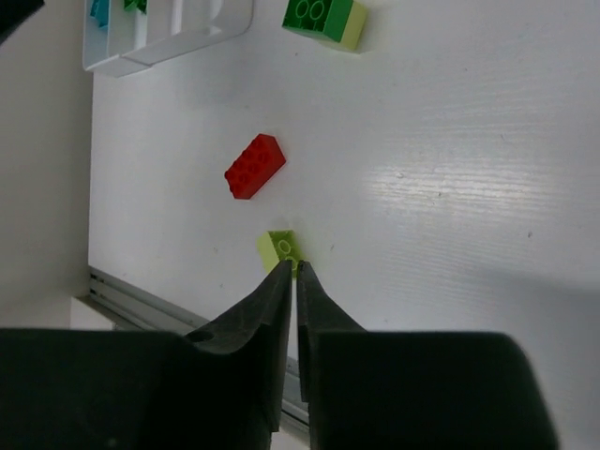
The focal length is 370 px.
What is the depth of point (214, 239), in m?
0.42
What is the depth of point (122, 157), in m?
0.58
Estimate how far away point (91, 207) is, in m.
0.66
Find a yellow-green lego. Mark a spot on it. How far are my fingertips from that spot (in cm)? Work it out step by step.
Where the fingertips would meet: pixel (293, 269), depth ~ 14.9 cm
Yellow-green lego: pixel (277, 246), depth ~ 31.6 cm
Forward = object depth - fingertip depth = 31.6 - 14.9 = 16.7 cm
Right of the fingertips ~ -2.0 cm
Down from the fingertips ~ 0.1 cm
Straight-line distance = sqrt(forward**2 + right**2 + down**2) = sqrt(16.7**2 + (-2.0)**2 + 0.1**2) = 16.8 cm
